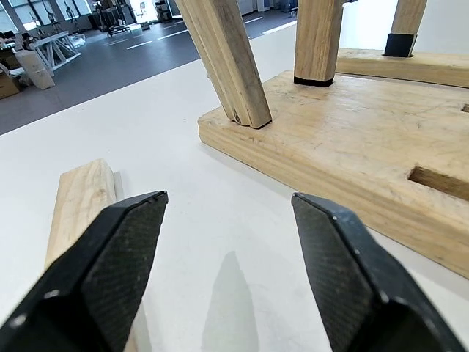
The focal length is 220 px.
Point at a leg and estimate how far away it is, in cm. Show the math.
Pixel: (409, 10)
Edges: (393, 24), (417, 31)
Apparent size = √((417 − 393)² + (31 − 24)²) = 25 px
True size ≈ 2.5 cm
Depth = focal length × true size / apparent size = 220 × 2.5 / 25 = 22.0 cm
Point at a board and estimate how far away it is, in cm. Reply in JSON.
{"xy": [347, 142], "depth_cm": 14.6}
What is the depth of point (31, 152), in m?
0.276
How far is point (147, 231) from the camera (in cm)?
8.1
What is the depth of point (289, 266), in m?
0.118
